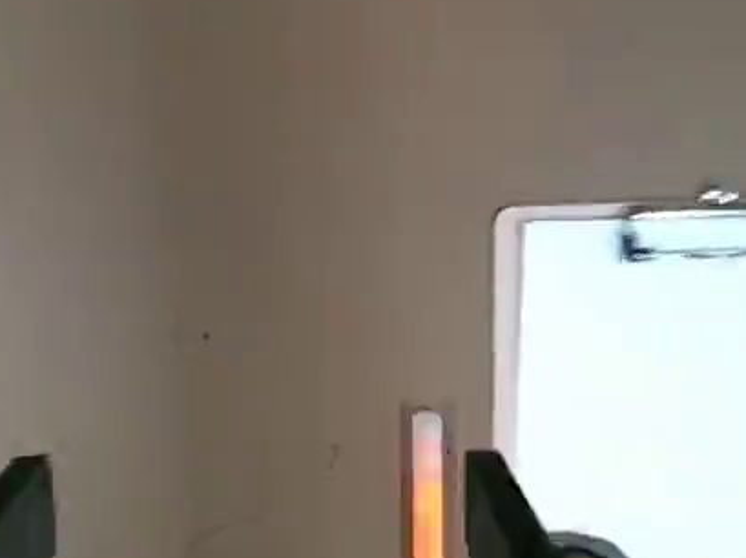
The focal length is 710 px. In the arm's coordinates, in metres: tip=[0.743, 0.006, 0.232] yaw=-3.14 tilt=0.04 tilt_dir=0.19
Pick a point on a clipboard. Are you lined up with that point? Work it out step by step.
Clipboard: pixel (688, 416)
Where the gripper would land: (304, 259)
Offset right in the image ≈ 0.210 m
Offset up in the image ≈ -0.088 m
Image right, in the arm's axes = (cos(yaw), sin(yaw)) = (cos(-3.14), sin(-3.14)) = (-1.000, -0.002)
Image up, in the arm's axes = (-sin(yaw), cos(yaw)) = (0.002, -1.000)
Move = offset right × image right + offset up × image up = 0.210 × (-1.000, -0.002) + (-0.088) × (0.002, -1.000) = (-0.210, 0.088) m
New position = tip + move = (0.743, 0.006) + (-0.210, 0.088) = (0.533, 0.094) m
Length of the move = √((-0.210)² + 0.088²) = 0.228 m
Lined up (within 0.02 m)? 0.228 ≥ 0.02, so no
